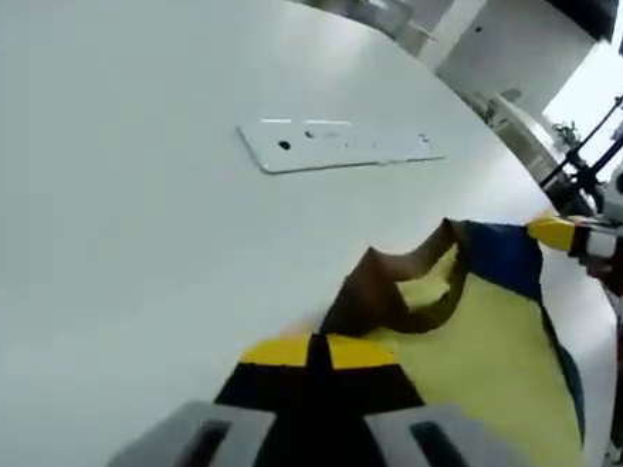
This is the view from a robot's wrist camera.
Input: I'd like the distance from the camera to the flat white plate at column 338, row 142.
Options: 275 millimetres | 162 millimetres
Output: 275 millimetres
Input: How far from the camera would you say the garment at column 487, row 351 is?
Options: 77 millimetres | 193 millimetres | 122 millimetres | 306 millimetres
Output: 193 millimetres
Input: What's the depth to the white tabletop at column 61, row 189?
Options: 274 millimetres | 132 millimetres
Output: 132 millimetres
